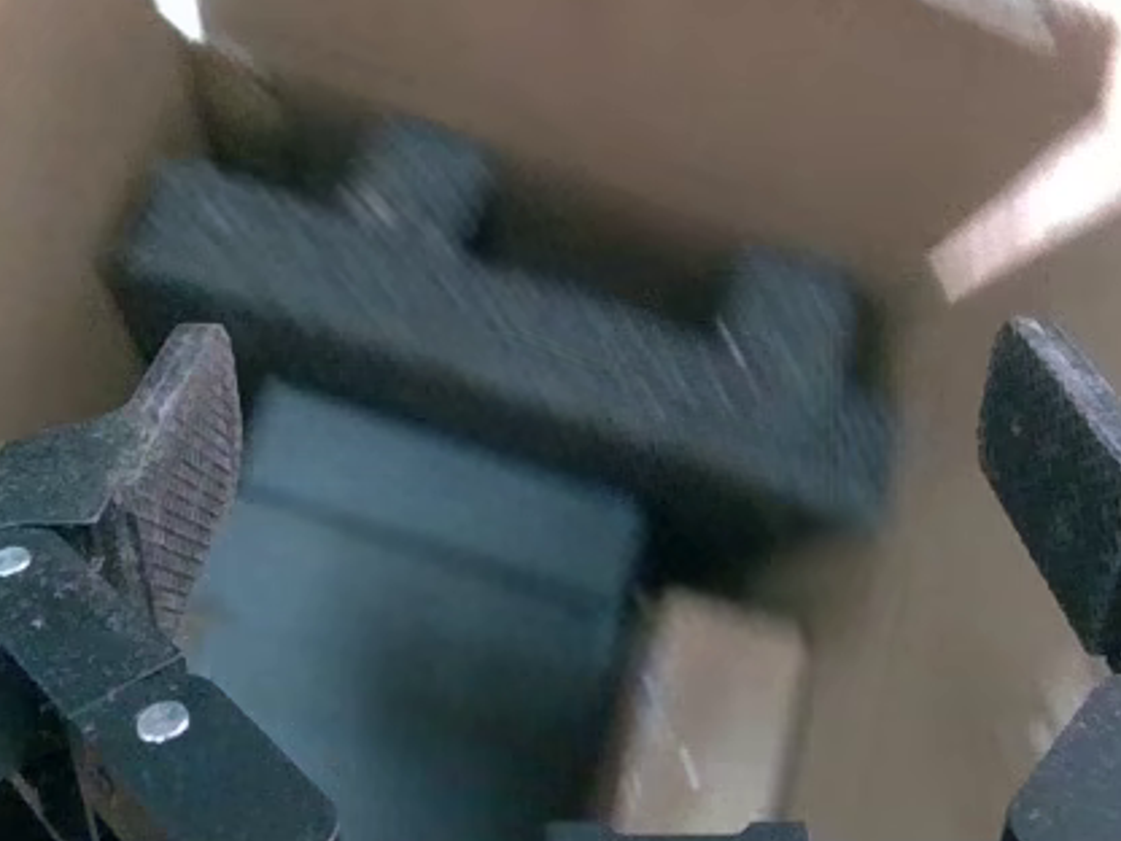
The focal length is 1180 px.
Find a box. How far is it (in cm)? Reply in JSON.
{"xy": [712, 707], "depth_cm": 43.7}
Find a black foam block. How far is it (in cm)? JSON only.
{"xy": [524, 330], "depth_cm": 39.7}
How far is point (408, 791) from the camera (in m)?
0.44
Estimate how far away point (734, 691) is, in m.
0.44
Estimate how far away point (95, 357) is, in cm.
41.2
